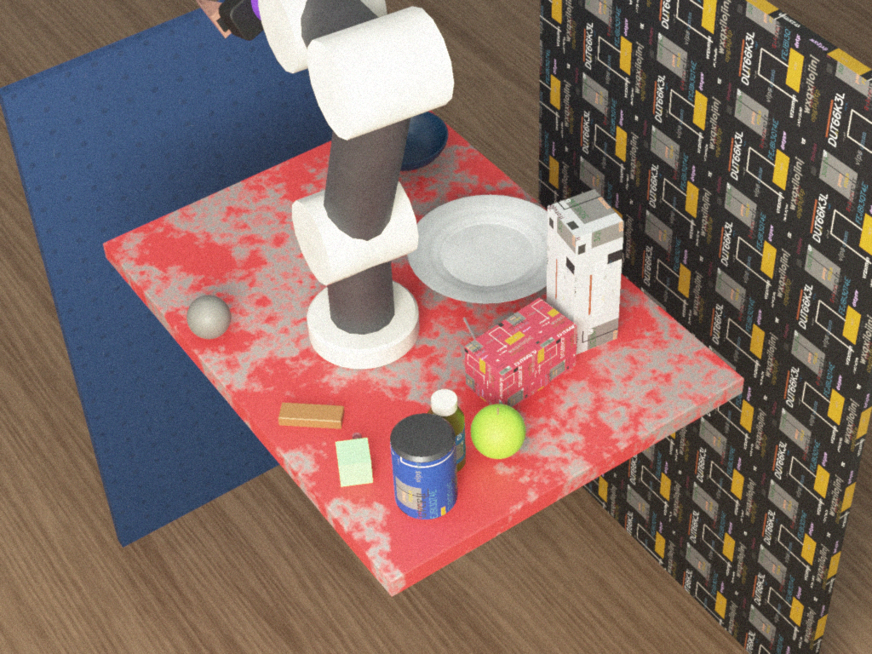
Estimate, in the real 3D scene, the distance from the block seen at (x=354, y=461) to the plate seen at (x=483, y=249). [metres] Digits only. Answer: 0.43
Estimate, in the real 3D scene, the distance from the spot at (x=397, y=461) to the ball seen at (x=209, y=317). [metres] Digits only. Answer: 0.38
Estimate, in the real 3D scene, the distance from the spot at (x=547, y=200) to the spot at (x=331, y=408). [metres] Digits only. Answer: 0.88
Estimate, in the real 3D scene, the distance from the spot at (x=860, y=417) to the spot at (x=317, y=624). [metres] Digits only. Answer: 1.11
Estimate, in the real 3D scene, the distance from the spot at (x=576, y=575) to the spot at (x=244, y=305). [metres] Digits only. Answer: 1.08
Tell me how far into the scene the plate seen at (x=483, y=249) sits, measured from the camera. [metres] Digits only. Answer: 2.29
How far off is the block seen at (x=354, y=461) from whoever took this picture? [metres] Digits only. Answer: 1.99
